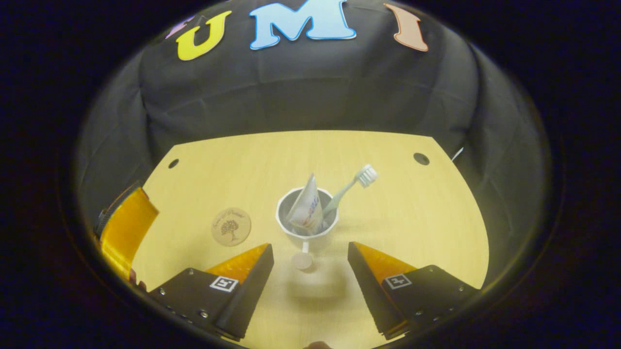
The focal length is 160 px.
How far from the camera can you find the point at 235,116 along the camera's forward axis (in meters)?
0.554

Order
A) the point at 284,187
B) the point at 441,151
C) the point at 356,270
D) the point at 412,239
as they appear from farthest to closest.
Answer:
the point at 441,151
the point at 284,187
the point at 412,239
the point at 356,270

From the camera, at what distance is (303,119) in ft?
1.799

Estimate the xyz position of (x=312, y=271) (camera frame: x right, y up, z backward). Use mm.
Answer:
(2, -166, -205)

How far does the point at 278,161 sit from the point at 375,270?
1.213 feet

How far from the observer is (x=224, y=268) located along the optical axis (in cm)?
8.5

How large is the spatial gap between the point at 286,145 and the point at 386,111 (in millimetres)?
385

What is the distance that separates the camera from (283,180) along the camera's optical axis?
0.355m

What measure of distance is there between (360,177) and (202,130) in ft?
2.634

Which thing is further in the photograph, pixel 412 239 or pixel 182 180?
pixel 182 180

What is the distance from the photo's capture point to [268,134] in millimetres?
524

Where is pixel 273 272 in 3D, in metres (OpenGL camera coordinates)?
(-0.062, -0.171, -0.204)

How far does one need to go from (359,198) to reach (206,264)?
34.2 cm

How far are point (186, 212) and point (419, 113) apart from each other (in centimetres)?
82.8

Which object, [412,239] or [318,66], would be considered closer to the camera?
[412,239]

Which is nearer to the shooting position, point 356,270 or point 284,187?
point 356,270

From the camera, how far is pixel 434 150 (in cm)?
42.2

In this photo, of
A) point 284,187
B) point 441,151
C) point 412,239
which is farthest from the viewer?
point 441,151

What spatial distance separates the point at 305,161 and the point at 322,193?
0.660 feet

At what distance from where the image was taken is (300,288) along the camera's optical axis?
0.600ft

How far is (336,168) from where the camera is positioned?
376mm

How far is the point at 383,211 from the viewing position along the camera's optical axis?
27.8 centimetres

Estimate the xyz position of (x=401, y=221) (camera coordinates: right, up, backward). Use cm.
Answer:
(17.5, -9.4, -25.7)
